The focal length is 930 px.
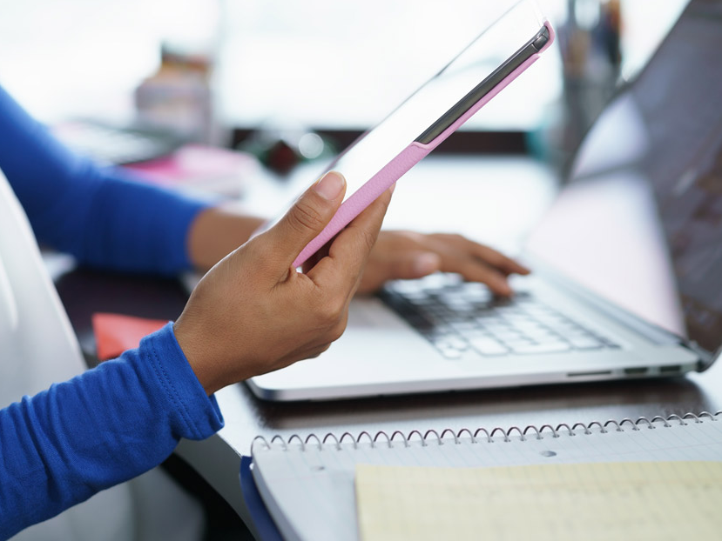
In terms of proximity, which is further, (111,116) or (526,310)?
(111,116)

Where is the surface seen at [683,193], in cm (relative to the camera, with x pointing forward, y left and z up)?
(75, -26, 6)

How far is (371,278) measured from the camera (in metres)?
0.82

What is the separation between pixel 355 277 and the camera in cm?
57

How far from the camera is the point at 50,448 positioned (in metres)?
0.51

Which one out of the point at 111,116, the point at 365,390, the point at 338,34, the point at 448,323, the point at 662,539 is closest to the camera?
the point at 662,539

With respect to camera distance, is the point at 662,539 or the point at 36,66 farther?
the point at 36,66

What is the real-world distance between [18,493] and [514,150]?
1265mm

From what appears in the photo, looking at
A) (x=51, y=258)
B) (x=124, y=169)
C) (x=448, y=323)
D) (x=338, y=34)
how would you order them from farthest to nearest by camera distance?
1. (x=338, y=34)
2. (x=124, y=169)
3. (x=51, y=258)
4. (x=448, y=323)

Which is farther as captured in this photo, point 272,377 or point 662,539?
point 272,377

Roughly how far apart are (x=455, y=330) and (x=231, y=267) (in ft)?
0.82

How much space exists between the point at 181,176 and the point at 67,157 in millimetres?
265

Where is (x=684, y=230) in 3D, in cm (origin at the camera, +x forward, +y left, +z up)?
(73, -25, 3)

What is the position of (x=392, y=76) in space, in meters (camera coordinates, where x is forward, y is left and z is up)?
(1.80, -0.06, 0.38)

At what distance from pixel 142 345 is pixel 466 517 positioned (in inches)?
8.6

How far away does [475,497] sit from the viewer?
433mm

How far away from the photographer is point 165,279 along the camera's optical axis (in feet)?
3.14

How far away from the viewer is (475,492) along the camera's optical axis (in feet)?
1.43

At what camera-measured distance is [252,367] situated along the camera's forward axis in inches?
21.2

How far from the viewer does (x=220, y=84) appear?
167 cm

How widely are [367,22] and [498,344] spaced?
1.21 meters

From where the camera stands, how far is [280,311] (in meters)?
0.53

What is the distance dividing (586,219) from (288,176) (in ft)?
2.03
